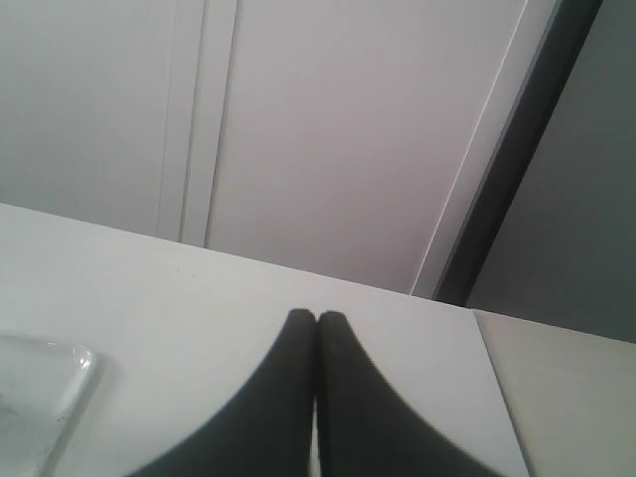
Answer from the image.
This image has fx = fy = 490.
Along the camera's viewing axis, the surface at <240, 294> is six hundred sixty-five millimetres out.
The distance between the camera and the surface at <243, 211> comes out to one thousand two hundred fifteen millimetres.
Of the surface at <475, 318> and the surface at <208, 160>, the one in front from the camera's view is the surface at <475, 318>.
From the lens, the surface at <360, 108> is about one thousand seventy-three millimetres away.
